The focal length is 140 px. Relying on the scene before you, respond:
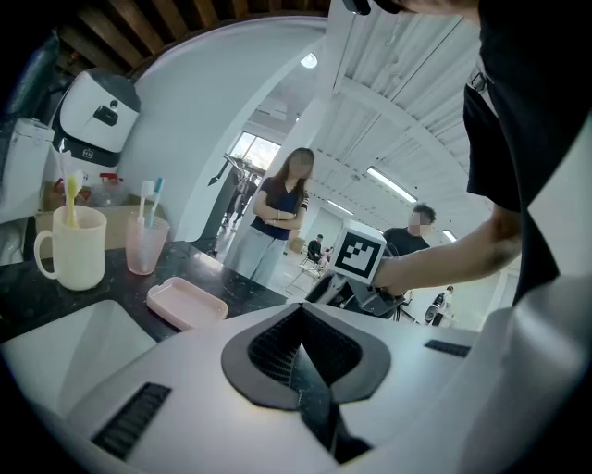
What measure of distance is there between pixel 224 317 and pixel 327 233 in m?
4.888

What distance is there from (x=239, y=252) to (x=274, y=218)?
379mm

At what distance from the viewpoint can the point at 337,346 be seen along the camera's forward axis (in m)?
0.063

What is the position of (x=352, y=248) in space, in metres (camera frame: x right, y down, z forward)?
(0.074, 0.018, 0.181)

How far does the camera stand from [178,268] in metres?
0.257

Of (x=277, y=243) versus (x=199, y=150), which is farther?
(x=277, y=243)

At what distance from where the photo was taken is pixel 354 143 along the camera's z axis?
2188 millimetres

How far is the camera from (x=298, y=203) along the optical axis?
3.348ft

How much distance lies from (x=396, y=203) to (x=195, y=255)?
13.759 ft

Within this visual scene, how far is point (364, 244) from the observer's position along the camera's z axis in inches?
6.98

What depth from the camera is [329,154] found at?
115.81 inches

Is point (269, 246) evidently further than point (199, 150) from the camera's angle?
Yes

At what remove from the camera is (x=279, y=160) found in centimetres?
141.0

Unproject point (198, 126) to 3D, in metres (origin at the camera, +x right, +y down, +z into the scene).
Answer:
(-0.547, -0.598, 0.556)

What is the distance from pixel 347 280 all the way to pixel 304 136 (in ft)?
5.646

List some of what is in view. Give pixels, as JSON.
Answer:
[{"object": "cream mug", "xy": [69, 245]}, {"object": "pink tumbler", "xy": [145, 243]}]

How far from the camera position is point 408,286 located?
17.7cm

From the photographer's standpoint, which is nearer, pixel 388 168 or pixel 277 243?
pixel 277 243
